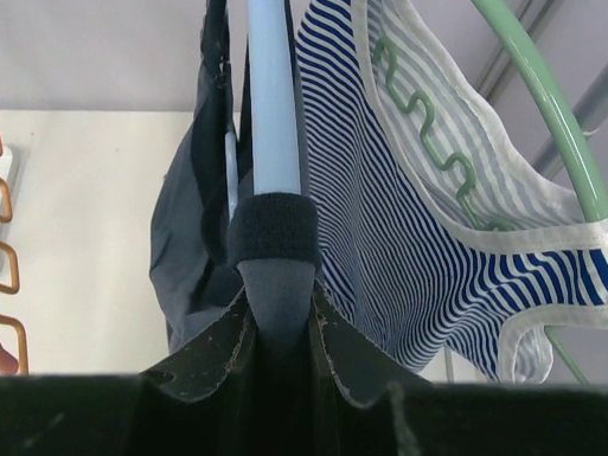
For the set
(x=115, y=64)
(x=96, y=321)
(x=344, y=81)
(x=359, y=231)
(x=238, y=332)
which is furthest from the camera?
(x=115, y=64)

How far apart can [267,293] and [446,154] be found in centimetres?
22.4

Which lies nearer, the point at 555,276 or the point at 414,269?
the point at 555,276

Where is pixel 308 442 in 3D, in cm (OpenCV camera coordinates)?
(0.1, 4.5, 9.7)

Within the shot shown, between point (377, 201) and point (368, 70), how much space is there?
114 mm

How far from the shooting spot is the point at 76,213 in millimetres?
668

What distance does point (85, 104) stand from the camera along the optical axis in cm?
73.8

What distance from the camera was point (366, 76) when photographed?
32.3 centimetres

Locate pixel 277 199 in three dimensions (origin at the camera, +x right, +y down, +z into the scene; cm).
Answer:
(-0.6, -0.7, 10.8)

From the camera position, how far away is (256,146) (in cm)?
11.6

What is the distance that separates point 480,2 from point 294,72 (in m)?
0.134

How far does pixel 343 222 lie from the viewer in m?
0.488

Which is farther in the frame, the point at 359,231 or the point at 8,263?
the point at 8,263

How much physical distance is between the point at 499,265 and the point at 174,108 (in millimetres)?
625

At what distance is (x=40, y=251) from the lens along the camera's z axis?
644 millimetres

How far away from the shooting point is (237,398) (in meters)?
0.066

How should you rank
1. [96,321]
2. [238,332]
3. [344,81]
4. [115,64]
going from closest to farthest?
[238,332] < [344,81] < [96,321] < [115,64]

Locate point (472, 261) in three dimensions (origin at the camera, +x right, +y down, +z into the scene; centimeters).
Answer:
(10.1, 2.0, 28.1)

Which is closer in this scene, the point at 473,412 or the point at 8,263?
the point at 473,412

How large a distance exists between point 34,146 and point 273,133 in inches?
28.70

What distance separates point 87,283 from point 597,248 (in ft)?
1.986

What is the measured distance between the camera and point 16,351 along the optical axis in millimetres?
589

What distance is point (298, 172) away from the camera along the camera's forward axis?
0.114 m
